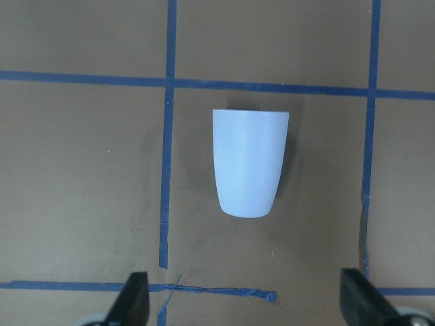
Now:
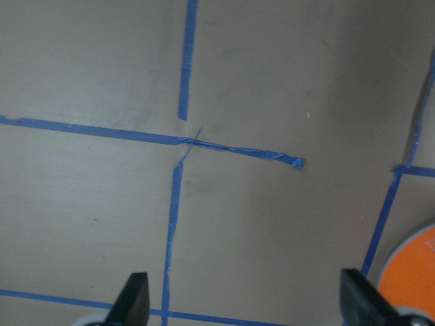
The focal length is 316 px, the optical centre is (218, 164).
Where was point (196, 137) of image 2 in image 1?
[177, 282]
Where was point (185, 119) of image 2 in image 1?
[165, 267]
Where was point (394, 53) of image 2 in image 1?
[333, 197]
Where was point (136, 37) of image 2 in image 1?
[120, 203]
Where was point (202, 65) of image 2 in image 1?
[177, 221]
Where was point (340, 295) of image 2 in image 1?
on the gripper
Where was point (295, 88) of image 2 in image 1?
[258, 232]
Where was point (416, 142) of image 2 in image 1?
[368, 267]
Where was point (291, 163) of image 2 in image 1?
[264, 297]
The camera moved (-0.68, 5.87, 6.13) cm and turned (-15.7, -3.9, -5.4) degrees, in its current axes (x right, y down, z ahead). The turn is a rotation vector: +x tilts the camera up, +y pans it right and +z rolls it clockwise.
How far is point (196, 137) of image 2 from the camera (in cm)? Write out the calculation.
In image 1: (177, 282)
Lens distortion: small
Corrected for the turn = (177, 282) rotated by (15.7, 3.9, 5.4) degrees = (194, 187)
Disparity in y = 187 − 137 = 50 px
Pixels from centre = 187 − 164 = 23 px
Depth = (focal length × move down − pixels from centre × move ahead) ÷ disparity = (316 × 5.87 − 23 × 6.13) ÷ 50 = (1854.92 − 140.99) ÷ 50 = 1713.93 ÷ 50 = 34.3 cm
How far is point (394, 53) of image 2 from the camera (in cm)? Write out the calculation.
In image 1: (333, 197)
Lens distortion: small
Corrected for the turn = (333, 197) rotated by (15.7, 3.9, 5.4) degrees = (359, 122)
Disparity in y = 122 − 53 = 69 px
Pixels from centre = 122 − 164 = -42 px
Depth = (focal length × move down − pixels from centre × move ahead) ÷ disparity = (316 × 5.87 − (-42) × 6.13) ÷ 69 = (1854.92 − (-257.46)) ÷ 69 = 2112.38 ÷ 69 = 30.6 cm
